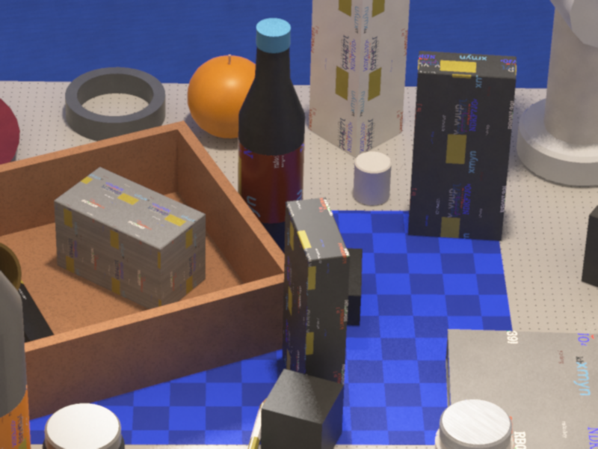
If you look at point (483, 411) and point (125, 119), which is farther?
point (125, 119)

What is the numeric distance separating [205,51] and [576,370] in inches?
26.39

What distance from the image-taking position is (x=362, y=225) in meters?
2.250

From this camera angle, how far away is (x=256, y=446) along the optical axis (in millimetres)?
1990

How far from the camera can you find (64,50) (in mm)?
2527

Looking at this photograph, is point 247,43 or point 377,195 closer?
point 377,195

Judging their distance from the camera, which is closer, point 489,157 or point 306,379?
point 306,379

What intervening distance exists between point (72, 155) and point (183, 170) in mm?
112

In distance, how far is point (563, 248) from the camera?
222.9 centimetres

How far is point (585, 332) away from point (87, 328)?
45.1 cm

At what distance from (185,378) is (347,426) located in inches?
5.94

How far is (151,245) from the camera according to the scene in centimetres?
209.1

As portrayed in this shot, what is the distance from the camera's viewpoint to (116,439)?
1.857 metres

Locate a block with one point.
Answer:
(302,413)

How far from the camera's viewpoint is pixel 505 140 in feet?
7.108

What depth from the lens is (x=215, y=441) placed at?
6.575 ft

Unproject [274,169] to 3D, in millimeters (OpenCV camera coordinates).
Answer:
(-22, -49, 2147)

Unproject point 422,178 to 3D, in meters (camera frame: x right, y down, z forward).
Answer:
(0.114, -0.042, 2.198)
